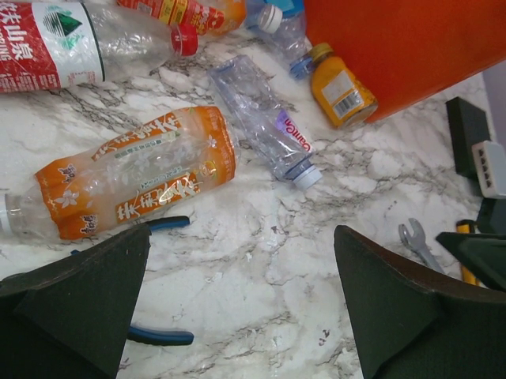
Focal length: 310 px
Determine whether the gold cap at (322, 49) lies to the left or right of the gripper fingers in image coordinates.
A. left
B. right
B
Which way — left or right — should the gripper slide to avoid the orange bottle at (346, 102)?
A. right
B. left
B
